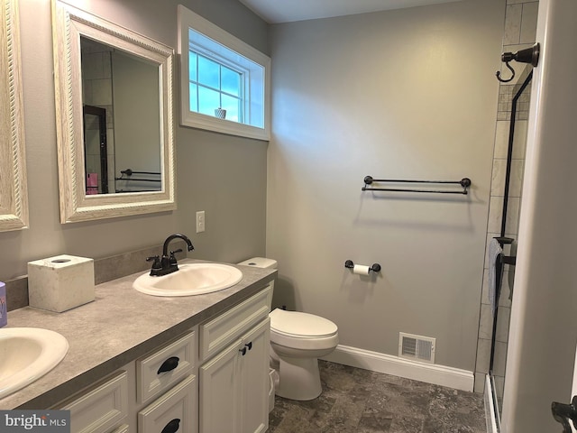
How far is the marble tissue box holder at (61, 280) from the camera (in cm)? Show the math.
Endpoints: (27, 283), (95, 283)
Physical span ~ 22.6 cm
Span in pixels = 95 - 27 = 68 px
Focal length ~ 390 px
Depth = focal length * physical span / span in pixels = 390 * 22.6 / 68 = 129.6 cm
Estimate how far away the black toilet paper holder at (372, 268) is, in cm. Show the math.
Endpoints: (344, 264), (381, 268)
Physical span ~ 25.8 cm
Span in pixels = sqrt((381 - 344)**2 + (268 - 264)**2) = 37 px
Depth = focal length * physical span / span in pixels = 390 * 25.8 / 37 = 271.9 cm
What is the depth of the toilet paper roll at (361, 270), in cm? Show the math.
Endpoints: (352, 268), (369, 271)
Physical span ~ 11.8 cm
Span in pixels = sqrt((369 - 352)**2 + (271 - 268)**2) = 17 px
Depth = focal length * physical span / span in pixels = 390 * 11.8 / 17 = 270.7 cm
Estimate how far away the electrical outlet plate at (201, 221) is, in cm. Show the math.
Endpoints: (200, 210), (200, 232)
Physical span ~ 12.5 cm
Span in pixels = 232 - 210 = 22 px
Depth = focal length * physical span / span in pixels = 390 * 12.5 / 22 = 221.6 cm
